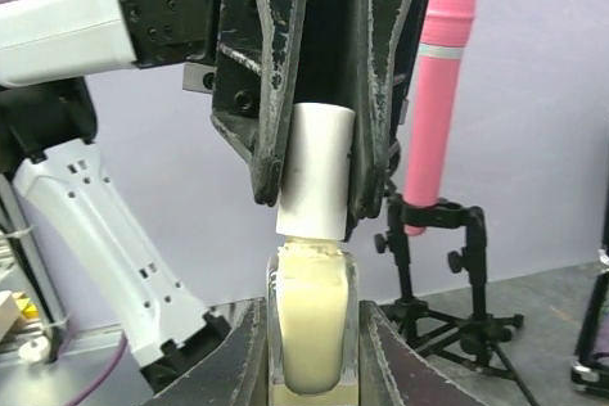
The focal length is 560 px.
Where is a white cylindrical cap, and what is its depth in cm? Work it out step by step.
Pixel: (316, 170)
Edge pixels: (309, 238), (320, 103)
Size in the image = sqrt((320 - 309)^2 + (238 - 103)^2) = 135 px
Actual size: about 3.0 cm
Distance = focal length * actual size / size in the image = 560 * 3.0 / 135 = 12.4 cm
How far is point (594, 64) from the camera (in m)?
0.736
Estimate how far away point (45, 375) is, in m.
0.735
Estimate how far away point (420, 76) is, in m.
0.464
